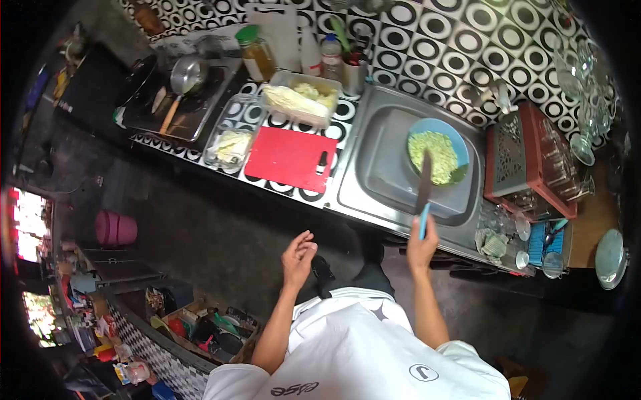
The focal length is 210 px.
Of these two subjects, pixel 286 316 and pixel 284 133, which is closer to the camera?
pixel 286 316

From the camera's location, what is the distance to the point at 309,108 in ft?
1.868

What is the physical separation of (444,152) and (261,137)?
23.68 inches

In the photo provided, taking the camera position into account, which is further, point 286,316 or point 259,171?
point 259,171

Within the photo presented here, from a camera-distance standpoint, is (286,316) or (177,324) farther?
(177,324)

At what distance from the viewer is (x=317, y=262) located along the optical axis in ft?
4.383

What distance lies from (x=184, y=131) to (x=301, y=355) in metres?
0.760

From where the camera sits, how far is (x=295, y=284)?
0.428 m

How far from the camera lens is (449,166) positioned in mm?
533

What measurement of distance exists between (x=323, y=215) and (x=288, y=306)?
868 millimetres

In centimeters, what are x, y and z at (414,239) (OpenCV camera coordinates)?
(19.7, 8.3, 40.1)

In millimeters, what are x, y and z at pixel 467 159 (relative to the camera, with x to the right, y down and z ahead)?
(433, -124, 491)

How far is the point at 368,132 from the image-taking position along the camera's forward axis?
2.219 ft

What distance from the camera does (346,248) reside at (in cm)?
132.8

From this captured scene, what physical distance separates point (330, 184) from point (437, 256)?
536 mm

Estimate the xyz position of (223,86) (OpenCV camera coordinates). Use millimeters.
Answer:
(-351, -412, 595)

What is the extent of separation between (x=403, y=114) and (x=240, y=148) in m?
0.552

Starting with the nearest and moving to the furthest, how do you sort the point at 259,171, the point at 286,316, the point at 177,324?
1. the point at 286,316
2. the point at 259,171
3. the point at 177,324

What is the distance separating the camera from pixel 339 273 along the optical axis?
1375 millimetres

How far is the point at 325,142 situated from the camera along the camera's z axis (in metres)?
0.646

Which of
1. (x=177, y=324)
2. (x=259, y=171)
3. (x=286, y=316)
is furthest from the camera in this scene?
(x=177, y=324)

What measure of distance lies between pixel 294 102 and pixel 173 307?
152.8cm

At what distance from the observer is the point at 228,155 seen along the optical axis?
65.1cm
